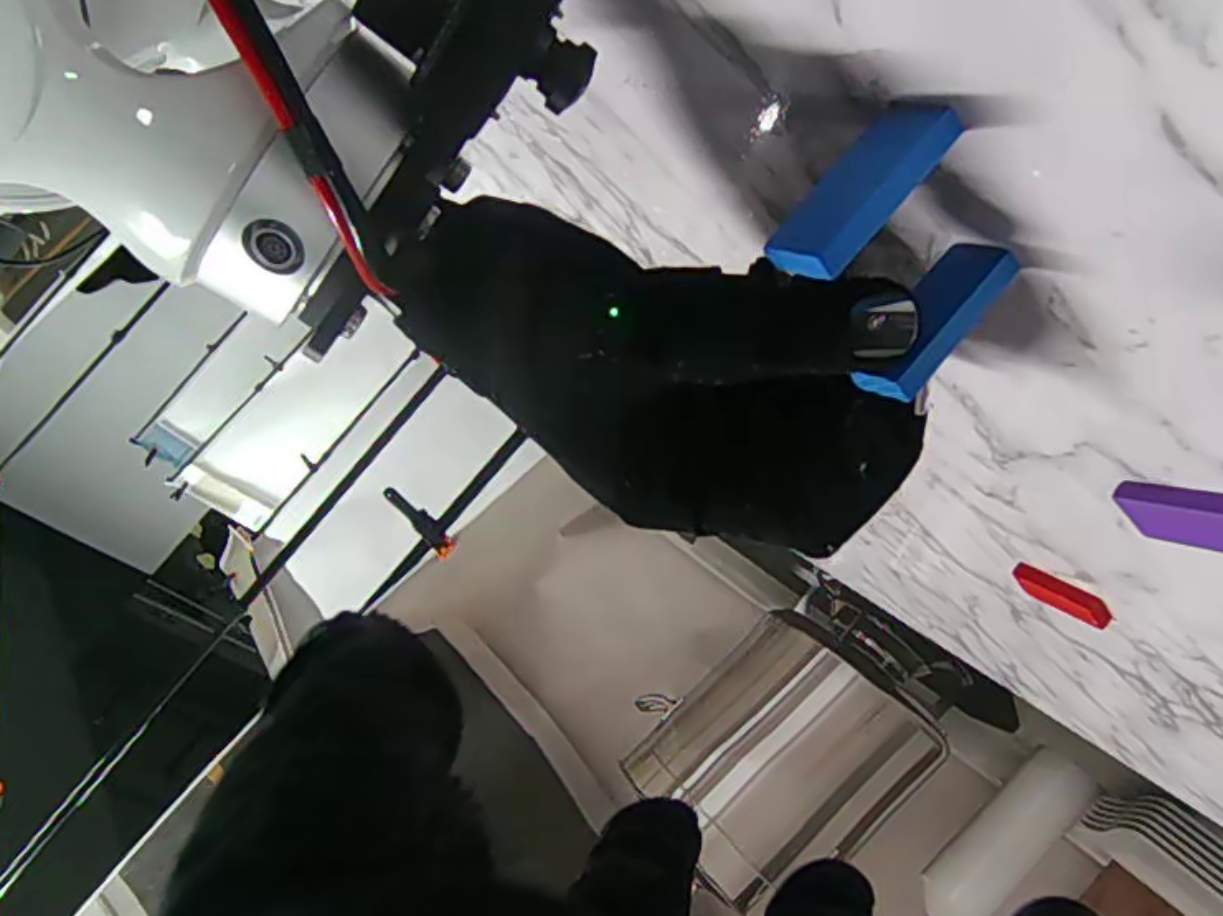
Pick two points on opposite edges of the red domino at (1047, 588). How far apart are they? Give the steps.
True size ≈ 4.7 cm
Opposite edges: (1013, 571), (1111, 619)
Size in pixels = √((1111 − 1013)² + (619 − 571)²) = 109 px
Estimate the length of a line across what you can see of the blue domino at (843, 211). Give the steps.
True size ≈ 4.6 cm
Opposite edges: (789, 273), (936, 106)
Size in pixels = √((936 − 789)² + (273 − 106)²) = 222 px
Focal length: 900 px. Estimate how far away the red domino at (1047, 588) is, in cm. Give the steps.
Depth = focal length × true size / size in pixels = 900 × 4.7 / 109 = 38.8 cm
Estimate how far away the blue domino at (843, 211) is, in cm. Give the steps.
Depth = focal length × true size / size in pixels = 900 × 4.6 / 222 = 18.6 cm
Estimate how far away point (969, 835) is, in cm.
72.1
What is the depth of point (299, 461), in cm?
405.5
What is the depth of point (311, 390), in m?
4.285
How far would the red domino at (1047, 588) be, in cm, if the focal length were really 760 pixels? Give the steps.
Depth = focal length × true size / size in pixels = 760 × 4.7 / 109 = 32.8 cm
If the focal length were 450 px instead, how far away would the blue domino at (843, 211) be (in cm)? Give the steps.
Depth = focal length × true size / size in pixels = 450 × 4.6 / 222 = 9.3 cm
